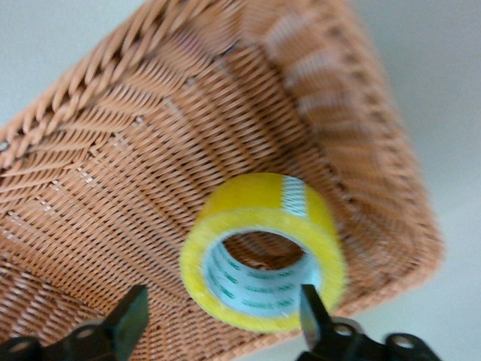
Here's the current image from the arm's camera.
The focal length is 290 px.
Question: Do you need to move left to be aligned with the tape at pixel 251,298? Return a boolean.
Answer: False

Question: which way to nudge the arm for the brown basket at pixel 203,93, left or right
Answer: Left

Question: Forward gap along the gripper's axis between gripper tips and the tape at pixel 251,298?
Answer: 5.7 cm

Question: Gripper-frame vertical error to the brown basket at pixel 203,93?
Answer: Up by 11.7 cm

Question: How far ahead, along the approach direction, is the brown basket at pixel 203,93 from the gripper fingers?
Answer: 3.0 cm

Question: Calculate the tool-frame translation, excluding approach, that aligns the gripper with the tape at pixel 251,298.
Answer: Right by 1.7 cm / down by 3.2 cm

